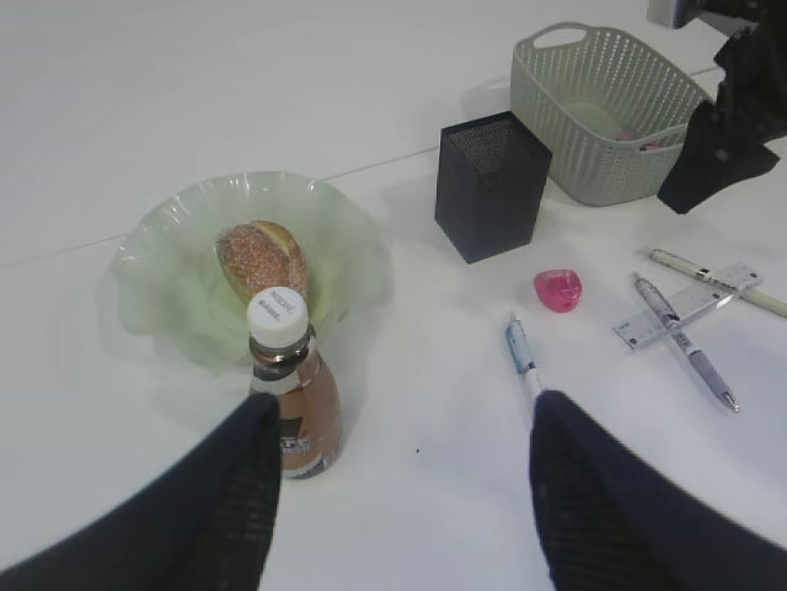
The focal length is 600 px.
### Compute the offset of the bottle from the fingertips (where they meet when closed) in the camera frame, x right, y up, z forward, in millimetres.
(-62, -23, 225)

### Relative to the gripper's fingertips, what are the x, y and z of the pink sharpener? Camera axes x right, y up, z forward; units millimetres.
(142, 20, 413)

